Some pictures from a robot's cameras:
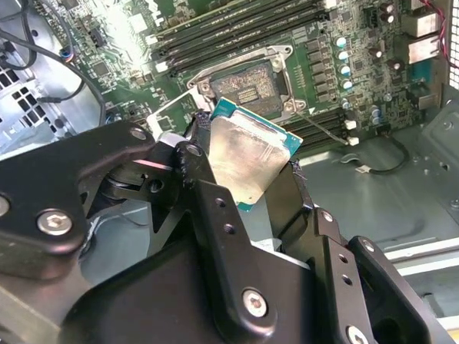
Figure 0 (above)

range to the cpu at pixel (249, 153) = 146 millimetres
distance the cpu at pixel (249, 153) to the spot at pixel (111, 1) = 201 millimetres
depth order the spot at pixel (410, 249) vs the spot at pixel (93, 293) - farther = the spot at pixel (410, 249)
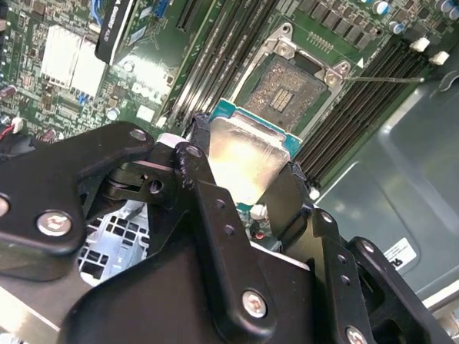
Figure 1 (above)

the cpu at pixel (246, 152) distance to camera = 144 millimetres
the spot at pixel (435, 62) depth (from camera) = 222 millimetres
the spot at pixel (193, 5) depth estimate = 211 millimetres
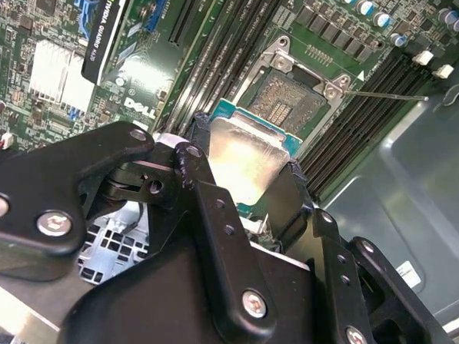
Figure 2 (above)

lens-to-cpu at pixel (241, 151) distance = 144 millimetres
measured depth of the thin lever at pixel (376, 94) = 236 millimetres
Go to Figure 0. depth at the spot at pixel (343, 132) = 310 millimetres
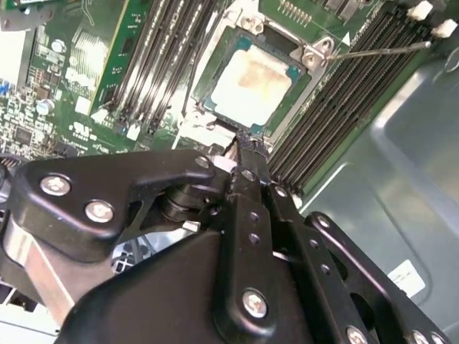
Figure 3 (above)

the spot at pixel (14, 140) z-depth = 226 millimetres
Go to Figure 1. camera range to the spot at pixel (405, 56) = 231 millimetres
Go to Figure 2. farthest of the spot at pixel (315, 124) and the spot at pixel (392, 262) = the spot at pixel (315, 124)
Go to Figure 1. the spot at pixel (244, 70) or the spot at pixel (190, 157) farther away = the spot at pixel (244, 70)
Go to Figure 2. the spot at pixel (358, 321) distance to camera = 73 millimetres
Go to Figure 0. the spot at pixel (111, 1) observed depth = 250 millimetres
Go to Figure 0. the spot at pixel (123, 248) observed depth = 327 millimetres
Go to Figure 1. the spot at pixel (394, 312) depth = 93 millimetres
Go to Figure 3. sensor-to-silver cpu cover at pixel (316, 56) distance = 194 millimetres
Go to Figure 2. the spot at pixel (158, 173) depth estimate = 103 millimetres
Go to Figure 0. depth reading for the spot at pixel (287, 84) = 286 millimetres
